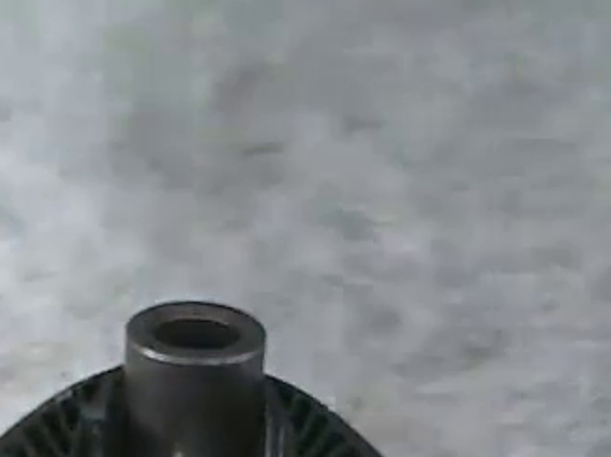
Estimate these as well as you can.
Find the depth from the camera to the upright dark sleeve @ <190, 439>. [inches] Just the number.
4.3
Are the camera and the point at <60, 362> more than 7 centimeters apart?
yep
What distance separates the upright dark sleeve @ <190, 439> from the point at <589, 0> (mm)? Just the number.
86
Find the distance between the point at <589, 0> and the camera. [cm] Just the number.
13.0
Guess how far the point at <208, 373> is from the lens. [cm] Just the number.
10.7
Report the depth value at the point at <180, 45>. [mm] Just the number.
129
